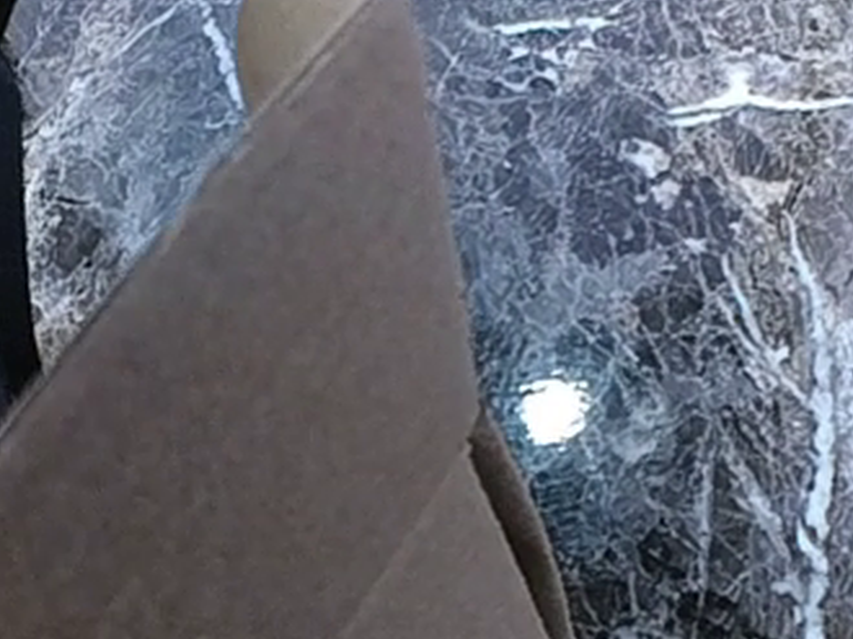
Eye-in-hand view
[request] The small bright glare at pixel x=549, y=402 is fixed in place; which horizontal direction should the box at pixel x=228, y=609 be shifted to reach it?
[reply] Right
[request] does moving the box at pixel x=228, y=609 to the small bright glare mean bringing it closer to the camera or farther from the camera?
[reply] Farther
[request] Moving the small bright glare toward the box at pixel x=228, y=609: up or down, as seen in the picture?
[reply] Down
